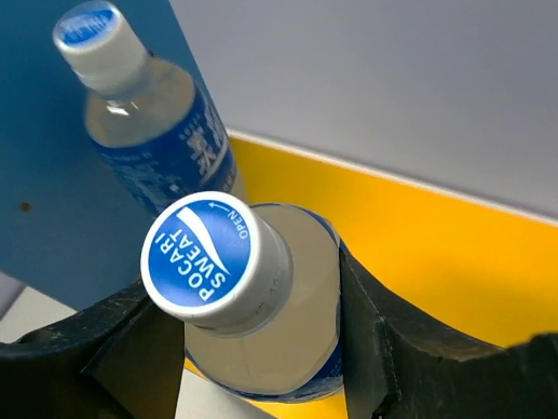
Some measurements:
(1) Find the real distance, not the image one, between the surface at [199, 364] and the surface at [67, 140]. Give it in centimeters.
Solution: 18.0 cm.
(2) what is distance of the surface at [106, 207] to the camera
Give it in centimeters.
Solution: 29.2 cm.
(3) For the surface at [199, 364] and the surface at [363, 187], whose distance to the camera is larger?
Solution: The surface at [363, 187].
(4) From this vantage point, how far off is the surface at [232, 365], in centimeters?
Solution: 11.6 cm.
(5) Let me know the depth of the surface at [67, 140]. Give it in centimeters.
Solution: 24.6 cm.
